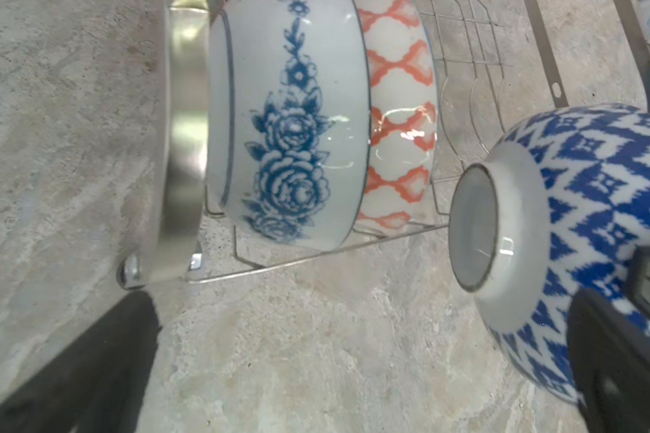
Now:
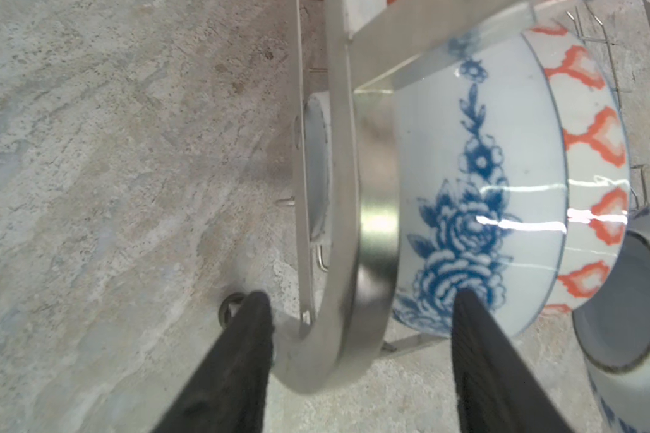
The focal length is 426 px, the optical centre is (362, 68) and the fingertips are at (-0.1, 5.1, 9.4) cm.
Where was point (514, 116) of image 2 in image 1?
[327, 40]
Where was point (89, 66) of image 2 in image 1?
out of view
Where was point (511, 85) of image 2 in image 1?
[327, 17]
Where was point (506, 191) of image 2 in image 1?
[319, 98]
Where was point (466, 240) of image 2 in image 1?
[289, 140]
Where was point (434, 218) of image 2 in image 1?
[263, 125]
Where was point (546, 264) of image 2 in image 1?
[358, 158]
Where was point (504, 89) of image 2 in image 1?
[321, 20]
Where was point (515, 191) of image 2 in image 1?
[327, 98]
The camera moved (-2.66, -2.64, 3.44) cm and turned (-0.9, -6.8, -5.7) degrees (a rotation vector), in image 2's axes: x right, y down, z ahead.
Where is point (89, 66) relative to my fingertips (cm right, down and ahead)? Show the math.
In image 1: out of view, so can't triangulate
Estimated depth ~ 20.4 cm
Right of the camera = (x - centre x) * depth / focal length = (89 - 362) * 20.4 / 426 = -13.1 cm
Down from the camera = (y - centre y) * depth / focal length = (66 - 68) * 20.4 / 426 = -0.1 cm
From the fingertips = (right, down, depth) - fingertips = (-13.1, -0.1, 20.4) - (-0.1, 5.1, 9.4) = (-13.0, -5.2, 11.0) cm
Between the fingers? no
